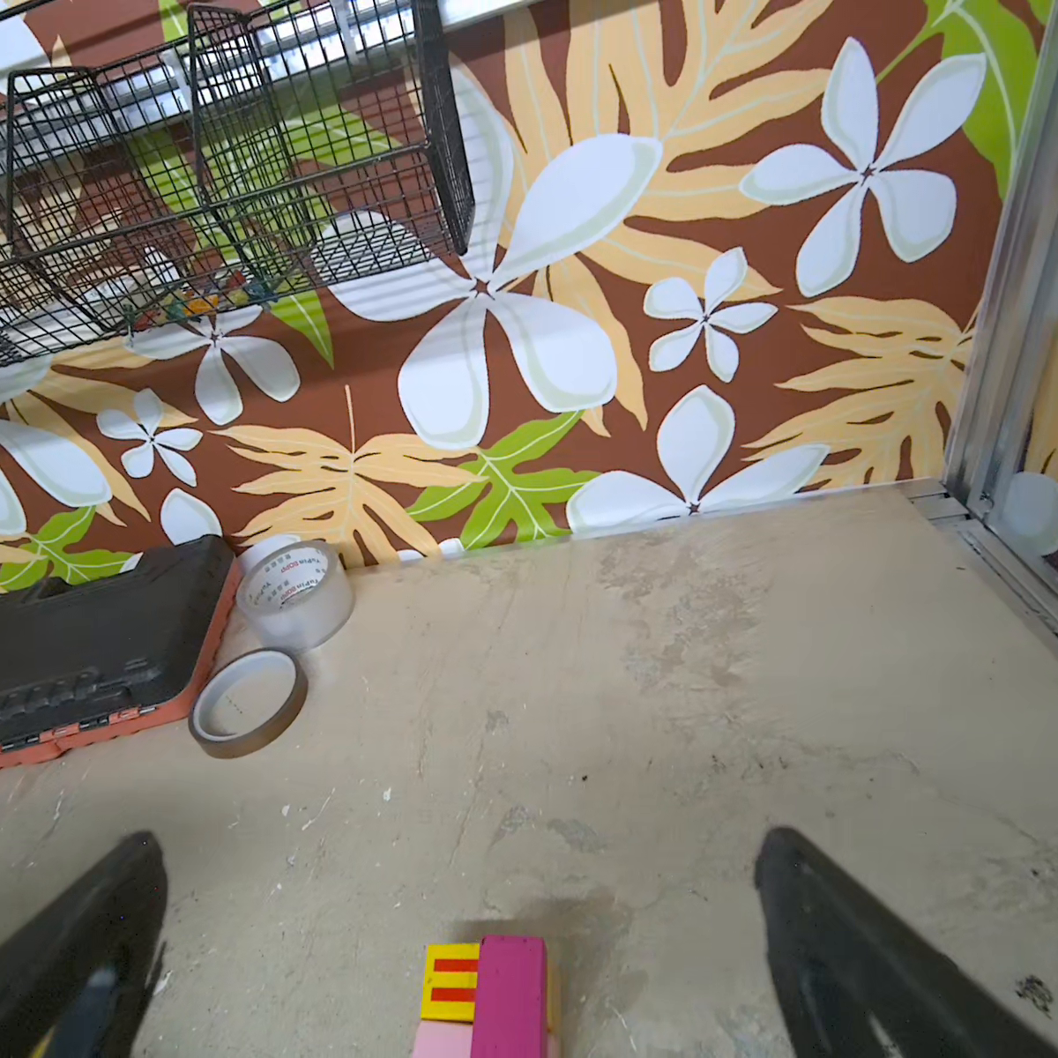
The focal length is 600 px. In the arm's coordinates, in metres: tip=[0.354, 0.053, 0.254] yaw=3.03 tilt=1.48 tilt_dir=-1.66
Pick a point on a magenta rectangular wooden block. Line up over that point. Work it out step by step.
Magenta rectangular wooden block: pixel (508, 964)
Going straight down, the gripper lands: below the image
Gap right in the image ~ -0.024 m
Gap up in the image ~ 0.072 m
Image right, in the arm's axes = (cos(yaw), sin(yaw)) = (cos(3.03), sin(3.03)) = (-0.994, 0.111)
Image up, in the arm's axes = (-sin(yaw), cos(yaw)) = (-0.111, -0.994)
Move = gap right * image right + gap up * image up = -0.024 * (-0.994, 0.111) + 0.072 * (-0.111, -0.994) = (0.016, -0.074) m
Target = tip + move = (0.354, 0.053) + (0.016, -0.074) = (0.370, -0.021) m
Length of the move = sqrt(0.016**2 + (-0.074)**2) = 0.076 m
Lined up to begin with (within 0.02 m)? 0.076 >= 0.02, so no
